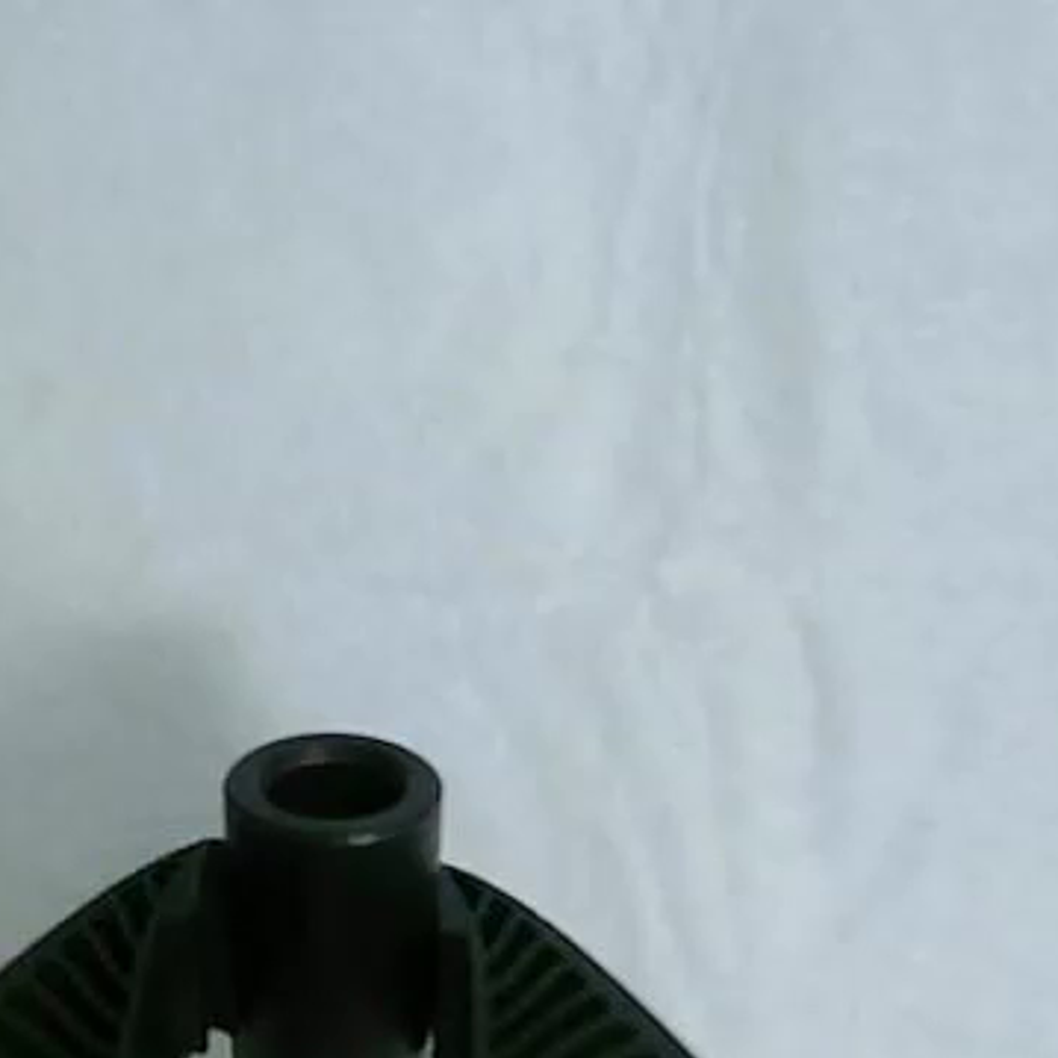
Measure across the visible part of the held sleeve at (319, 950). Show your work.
Real span: about 2.0 cm
Edge pixels: (231, 950), (443, 950)
Span in pixels = 443 - 231 = 212 px
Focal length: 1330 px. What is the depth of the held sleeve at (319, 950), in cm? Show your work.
Distance = focal length * real span / span in pixels = 1330 * 2.0 / 212 = 12.5 cm
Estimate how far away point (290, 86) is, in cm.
14.8
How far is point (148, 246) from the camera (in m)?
0.148
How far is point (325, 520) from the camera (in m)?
0.149
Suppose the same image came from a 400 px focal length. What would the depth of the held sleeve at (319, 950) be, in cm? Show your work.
Distance = focal length * real span / span in pixels = 400 * 2.0 / 212 = 3.8 cm
